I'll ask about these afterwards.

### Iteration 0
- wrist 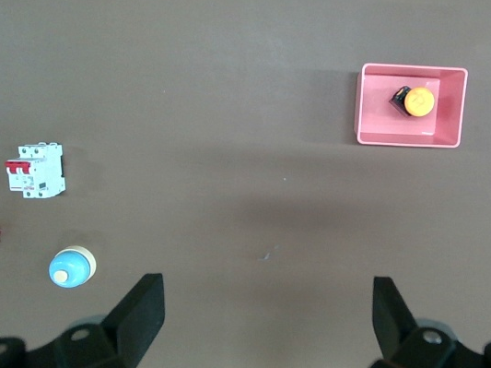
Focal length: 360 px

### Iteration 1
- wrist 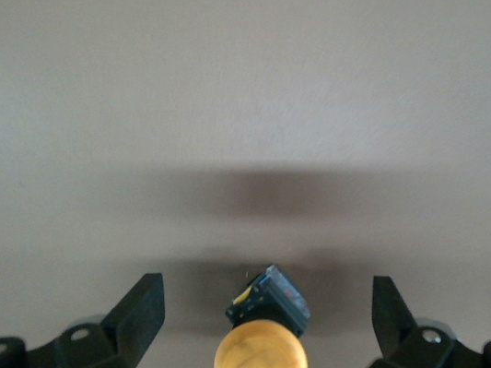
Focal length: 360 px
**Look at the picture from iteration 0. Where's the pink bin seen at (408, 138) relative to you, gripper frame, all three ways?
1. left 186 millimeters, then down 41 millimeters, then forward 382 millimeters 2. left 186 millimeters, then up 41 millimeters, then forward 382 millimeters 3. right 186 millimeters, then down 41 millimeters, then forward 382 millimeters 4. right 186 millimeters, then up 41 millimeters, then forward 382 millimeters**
4

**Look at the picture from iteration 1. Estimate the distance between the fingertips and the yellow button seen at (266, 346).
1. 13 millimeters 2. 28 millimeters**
2

